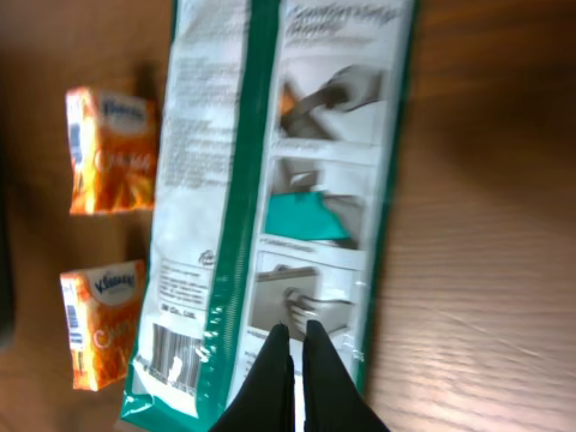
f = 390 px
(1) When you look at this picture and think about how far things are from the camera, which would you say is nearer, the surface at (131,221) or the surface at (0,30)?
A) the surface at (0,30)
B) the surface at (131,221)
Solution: B)
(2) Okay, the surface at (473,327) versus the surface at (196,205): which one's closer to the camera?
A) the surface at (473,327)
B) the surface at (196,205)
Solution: A)
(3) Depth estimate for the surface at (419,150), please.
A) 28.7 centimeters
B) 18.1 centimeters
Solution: B)
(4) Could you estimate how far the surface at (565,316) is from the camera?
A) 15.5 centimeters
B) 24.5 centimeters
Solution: A)
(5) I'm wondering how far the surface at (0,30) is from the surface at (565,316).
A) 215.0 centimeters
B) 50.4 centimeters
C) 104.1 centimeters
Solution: B)
